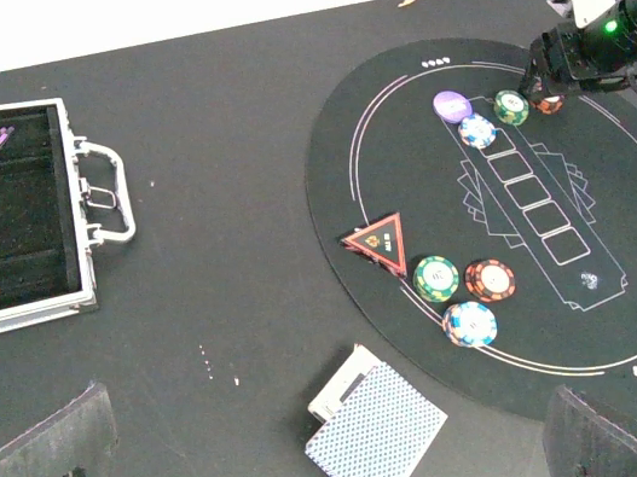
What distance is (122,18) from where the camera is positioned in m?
0.51

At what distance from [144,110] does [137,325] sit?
23.3cm

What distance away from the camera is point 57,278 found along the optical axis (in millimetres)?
379

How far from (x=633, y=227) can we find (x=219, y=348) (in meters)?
0.46

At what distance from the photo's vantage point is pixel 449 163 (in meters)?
0.52

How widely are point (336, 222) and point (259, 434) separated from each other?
0.668ft

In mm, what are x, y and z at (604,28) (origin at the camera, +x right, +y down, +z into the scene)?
(278, -204, 457)

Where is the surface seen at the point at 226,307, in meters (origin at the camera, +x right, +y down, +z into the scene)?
(-0.078, 0.059, 0.406)

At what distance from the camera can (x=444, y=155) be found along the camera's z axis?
0.52m

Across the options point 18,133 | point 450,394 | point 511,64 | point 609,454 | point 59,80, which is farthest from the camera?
point 511,64

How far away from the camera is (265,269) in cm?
42.8

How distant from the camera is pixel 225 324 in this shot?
0.40m

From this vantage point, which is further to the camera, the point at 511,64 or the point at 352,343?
the point at 511,64

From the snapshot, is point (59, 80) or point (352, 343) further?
point (59, 80)

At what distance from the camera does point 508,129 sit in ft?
1.83

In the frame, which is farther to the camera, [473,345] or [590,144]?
[590,144]

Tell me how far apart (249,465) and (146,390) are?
9.8 centimetres

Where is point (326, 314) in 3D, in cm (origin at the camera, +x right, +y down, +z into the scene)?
(0.8, 6.7, 41.6)

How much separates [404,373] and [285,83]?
342 mm

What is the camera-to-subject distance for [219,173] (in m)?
0.47

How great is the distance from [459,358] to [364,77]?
1.113 feet

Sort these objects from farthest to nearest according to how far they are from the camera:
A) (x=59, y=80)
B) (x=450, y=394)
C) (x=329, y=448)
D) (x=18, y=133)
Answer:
1. (x=59, y=80)
2. (x=18, y=133)
3. (x=450, y=394)
4. (x=329, y=448)

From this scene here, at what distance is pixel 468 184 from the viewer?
0.51 metres
